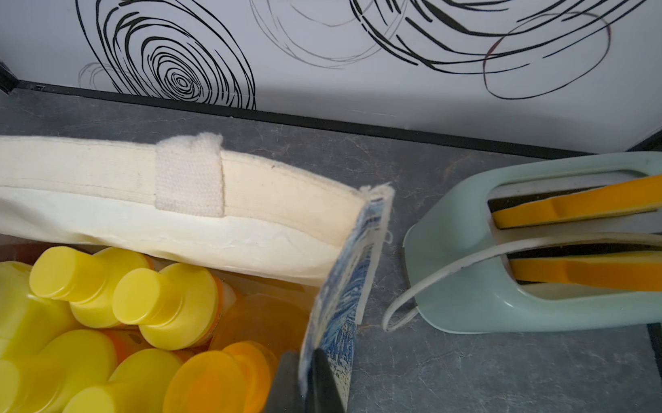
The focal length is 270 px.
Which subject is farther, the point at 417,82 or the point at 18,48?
the point at 18,48

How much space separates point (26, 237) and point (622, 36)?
0.602 m

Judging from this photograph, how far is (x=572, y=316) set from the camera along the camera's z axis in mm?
218

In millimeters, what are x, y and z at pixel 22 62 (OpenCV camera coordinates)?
(-653, -286, 505)

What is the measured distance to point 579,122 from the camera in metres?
0.437

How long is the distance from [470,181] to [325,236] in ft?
0.599

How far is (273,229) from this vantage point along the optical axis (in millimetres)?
133

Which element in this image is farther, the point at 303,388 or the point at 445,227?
the point at 445,227

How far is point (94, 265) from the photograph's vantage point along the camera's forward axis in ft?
0.502

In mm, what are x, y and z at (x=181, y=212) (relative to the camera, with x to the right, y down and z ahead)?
(-81, 3, 137)

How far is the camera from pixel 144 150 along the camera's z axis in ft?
0.423

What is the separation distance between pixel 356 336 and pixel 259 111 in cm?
40.5

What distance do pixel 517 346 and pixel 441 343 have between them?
0.290 ft

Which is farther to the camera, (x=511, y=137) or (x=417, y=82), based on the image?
(x=511, y=137)

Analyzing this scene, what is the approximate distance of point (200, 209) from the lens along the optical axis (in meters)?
0.134

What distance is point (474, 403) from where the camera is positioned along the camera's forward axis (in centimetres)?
33.1

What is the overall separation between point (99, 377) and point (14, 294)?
2.94 inches

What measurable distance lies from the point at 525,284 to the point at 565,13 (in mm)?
287

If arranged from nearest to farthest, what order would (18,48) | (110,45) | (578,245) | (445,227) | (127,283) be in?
1. (127,283)
2. (578,245)
3. (445,227)
4. (110,45)
5. (18,48)

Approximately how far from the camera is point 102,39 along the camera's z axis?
43.8 cm

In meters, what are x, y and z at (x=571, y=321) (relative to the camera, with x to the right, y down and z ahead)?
(0.175, 0.080, 0.220)

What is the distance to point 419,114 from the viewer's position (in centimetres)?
47.0

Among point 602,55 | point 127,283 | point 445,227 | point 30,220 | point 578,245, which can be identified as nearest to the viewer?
point 127,283
